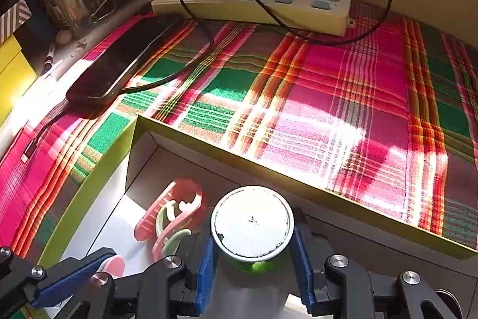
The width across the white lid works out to 3cm.
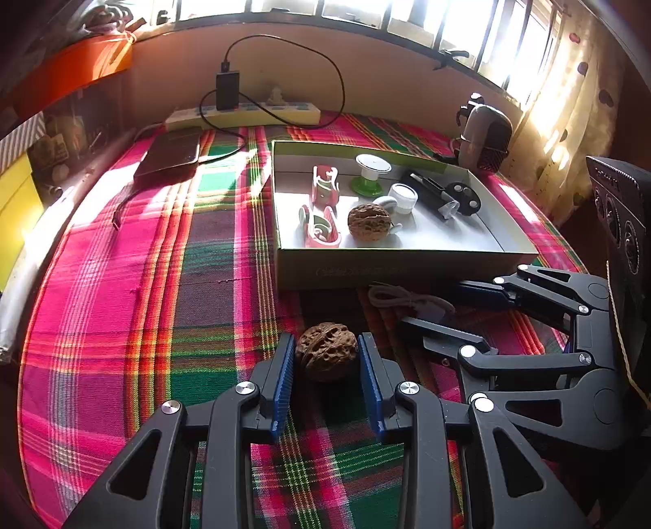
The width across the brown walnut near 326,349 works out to 3cm.
